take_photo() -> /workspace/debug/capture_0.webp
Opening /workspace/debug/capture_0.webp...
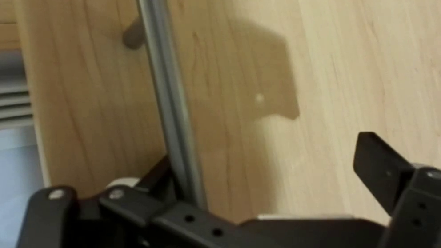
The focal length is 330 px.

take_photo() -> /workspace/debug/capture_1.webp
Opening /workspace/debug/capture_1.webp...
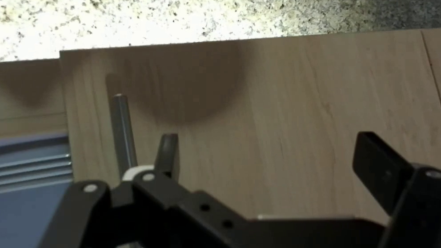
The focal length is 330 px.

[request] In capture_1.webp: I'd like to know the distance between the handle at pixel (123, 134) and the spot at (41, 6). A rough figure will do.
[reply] Best guess: 62 centimeters.
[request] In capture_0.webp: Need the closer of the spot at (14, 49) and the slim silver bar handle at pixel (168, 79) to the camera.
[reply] The slim silver bar handle at pixel (168, 79), I think.
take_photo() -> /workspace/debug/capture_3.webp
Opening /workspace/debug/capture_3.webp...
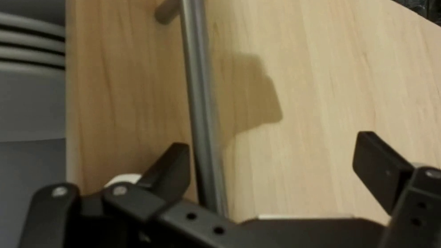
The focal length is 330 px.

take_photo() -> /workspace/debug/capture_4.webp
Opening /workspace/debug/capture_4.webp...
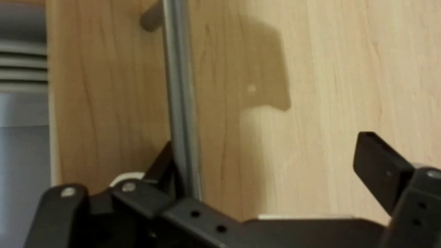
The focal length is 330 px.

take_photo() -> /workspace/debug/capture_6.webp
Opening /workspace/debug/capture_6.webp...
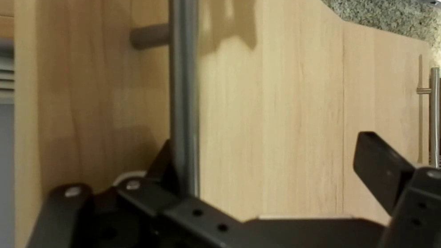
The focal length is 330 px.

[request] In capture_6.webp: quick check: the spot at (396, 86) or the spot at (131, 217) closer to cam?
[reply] The spot at (131, 217) is nearer the lens.
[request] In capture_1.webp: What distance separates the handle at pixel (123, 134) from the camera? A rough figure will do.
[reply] That's 26 centimeters.
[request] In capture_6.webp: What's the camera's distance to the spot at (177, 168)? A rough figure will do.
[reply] That's 13 centimeters.
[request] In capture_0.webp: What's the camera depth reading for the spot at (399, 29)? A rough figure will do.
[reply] Around 32 centimeters.
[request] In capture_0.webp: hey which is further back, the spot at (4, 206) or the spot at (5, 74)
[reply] The spot at (4, 206), it's more distant.
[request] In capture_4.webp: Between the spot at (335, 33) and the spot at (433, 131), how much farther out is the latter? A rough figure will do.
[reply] The spot at (433, 131) is farther by 6 centimeters.
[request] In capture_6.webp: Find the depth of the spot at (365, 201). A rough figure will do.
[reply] 48 centimeters or so.
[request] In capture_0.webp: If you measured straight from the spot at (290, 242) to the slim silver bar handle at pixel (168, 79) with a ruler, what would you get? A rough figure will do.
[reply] Straight line: 7 centimeters.
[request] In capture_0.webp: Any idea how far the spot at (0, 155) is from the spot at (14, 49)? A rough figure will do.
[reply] Best guess: 26 centimeters.
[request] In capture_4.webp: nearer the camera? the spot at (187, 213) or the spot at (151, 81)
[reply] Closer: the spot at (187, 213)
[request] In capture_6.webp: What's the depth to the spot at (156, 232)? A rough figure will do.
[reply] 10 centimeters from the camera.
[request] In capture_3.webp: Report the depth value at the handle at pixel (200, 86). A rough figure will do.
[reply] Roughly 13 centimeters.
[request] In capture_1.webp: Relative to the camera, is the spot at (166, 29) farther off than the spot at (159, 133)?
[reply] yes
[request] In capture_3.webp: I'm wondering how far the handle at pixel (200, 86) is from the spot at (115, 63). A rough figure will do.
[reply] Estimated: 5 centimeters.
